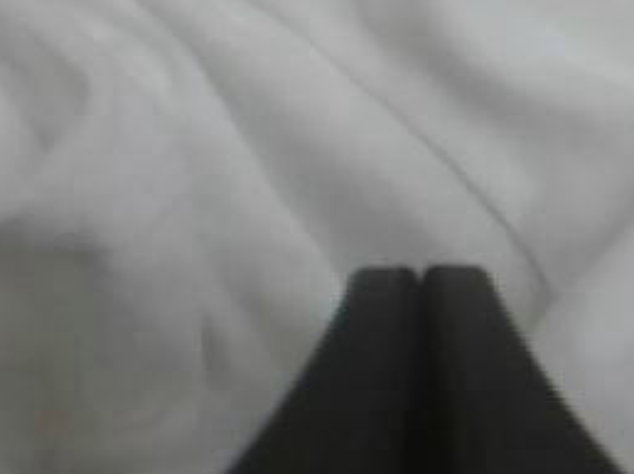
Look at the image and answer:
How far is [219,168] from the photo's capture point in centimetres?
16.6

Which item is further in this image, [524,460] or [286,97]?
[286,97]

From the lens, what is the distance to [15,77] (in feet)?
0.521

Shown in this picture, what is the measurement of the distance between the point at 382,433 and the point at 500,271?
81 millimetres

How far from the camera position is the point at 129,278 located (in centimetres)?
16.6

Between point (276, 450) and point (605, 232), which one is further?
point (605, 232)

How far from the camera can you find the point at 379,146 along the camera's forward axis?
16.5 cm

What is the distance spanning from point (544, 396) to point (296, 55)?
81 mm

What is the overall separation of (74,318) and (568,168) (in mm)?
70

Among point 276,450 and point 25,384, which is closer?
point 276,450

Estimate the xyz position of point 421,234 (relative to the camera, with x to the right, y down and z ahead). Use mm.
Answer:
(14, 0, 167)

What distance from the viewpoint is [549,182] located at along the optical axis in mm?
164

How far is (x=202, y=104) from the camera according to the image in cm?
16.4

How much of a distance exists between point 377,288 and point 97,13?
0.069 m

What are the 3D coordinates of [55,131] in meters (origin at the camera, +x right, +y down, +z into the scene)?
(-0.033, -0.013, 0.155)

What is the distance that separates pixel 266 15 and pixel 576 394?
2.56 inches

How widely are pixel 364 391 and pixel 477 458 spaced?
0.012m

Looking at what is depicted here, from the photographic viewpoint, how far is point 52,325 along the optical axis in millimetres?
175

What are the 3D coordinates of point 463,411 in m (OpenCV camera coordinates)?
(0.011, 0.013, 0.091)

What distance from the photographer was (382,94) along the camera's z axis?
0.163 meters

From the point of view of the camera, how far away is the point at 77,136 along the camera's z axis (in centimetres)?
15.3
